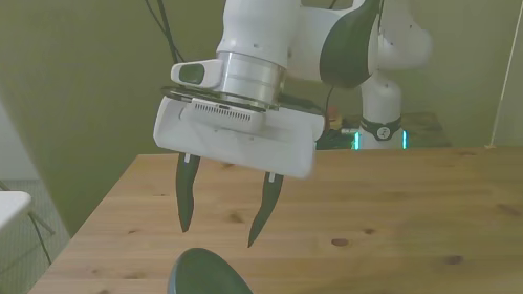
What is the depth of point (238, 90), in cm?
46.1
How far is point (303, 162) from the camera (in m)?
0.485
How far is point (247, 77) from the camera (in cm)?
46.0
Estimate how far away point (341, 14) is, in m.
0.524
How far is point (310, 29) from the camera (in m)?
0.519
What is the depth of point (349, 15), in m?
0.518
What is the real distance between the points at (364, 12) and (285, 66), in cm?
12.7
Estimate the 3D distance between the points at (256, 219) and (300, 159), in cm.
9.3
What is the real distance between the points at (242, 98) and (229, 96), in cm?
1.6
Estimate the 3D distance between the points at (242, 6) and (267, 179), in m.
0.196
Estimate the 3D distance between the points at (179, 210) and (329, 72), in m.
0.255
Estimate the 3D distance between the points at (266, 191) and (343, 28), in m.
0.220
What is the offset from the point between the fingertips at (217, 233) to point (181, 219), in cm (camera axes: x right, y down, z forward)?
-4.2, -1.8, -0.9
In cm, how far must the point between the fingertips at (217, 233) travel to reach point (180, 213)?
5.1
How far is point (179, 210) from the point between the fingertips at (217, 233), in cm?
5.4
